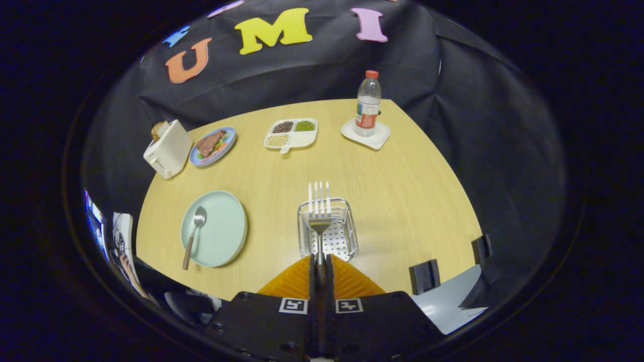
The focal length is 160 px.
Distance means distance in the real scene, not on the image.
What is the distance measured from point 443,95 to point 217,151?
1.124 metres

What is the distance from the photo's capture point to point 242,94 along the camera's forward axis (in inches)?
25.13

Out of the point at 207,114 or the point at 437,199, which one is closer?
the point at 437,199

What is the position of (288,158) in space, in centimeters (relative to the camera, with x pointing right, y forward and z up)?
(-10.4, 43.1, 8.2)

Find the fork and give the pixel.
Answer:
(318,209)

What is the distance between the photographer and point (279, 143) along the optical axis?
45.1 cm

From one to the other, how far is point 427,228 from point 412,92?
2.887ft

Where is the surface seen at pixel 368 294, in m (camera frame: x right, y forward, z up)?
(0.025, 0.073, -0.077)

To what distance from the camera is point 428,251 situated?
0.804 ft

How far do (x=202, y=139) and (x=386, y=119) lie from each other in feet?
2.375

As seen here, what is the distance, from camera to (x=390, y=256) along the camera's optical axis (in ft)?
0.828

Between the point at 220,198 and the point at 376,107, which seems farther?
the point at 376,107

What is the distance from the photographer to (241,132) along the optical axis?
539 mm

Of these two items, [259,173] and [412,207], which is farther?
[259,173]

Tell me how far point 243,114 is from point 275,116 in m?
0.214

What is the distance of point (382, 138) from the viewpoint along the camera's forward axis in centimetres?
44.9

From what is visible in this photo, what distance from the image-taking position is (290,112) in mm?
601

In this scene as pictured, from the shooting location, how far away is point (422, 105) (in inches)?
29.88
